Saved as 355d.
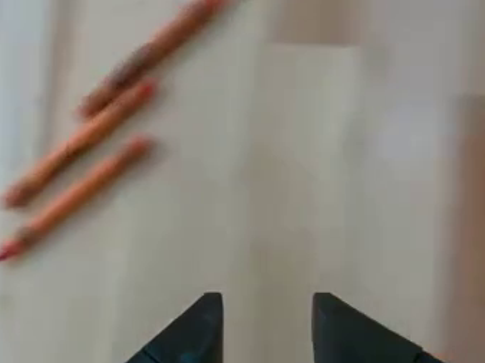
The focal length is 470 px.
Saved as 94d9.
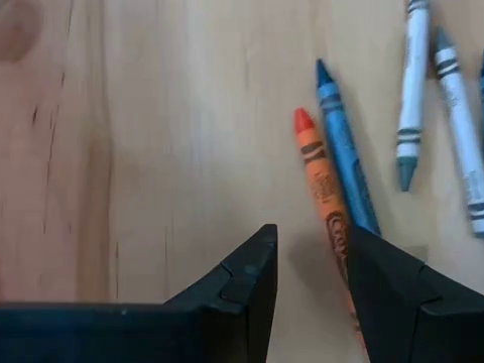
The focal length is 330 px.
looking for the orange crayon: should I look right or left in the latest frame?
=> right
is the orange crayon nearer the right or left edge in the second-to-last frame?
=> left
